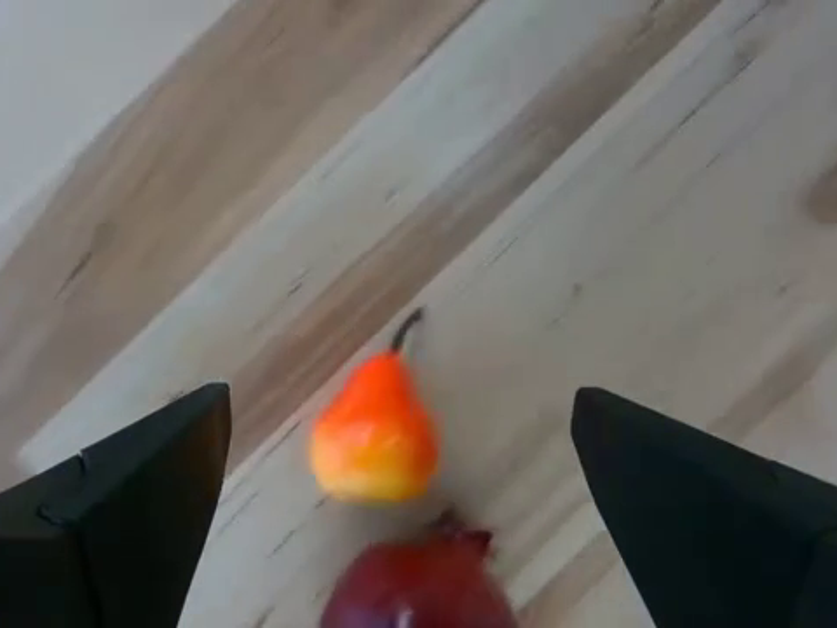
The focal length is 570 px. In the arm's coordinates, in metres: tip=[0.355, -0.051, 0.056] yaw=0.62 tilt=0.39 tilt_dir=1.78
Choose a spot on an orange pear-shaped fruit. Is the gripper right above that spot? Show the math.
Orange pear-shaped fruit: at (372, 447)
Spot straight below the gripper: (375, 400)
Gap right in the image ≈ -0.001 m
Gap up in the image ≈ -0.010 m
Image right, in the arm's axes = (cos(yaw), sin(yaw)) = (cos(0.62), sin(0.62)) = (0.814, 0.581)
Image up, in the arm's axes = (-sin(yaw), cos(yaw)) = (-0.581, 0.814)
Move = gap right × image right + gap up × image up = -0.001 × (0.814, 0.581) + (-0.010) × (-0.581, 0.814) = (0.005, -0.009) m
New position = tip + move = (0.355, -0.051) + (0.005, -0.009) = (0.360, -0.060) m
Distance to move = √(0.005² + (-0.009)²) = 0.010 m
Lined up (within 0.02 m)? 0.010 < 0.02, so yes
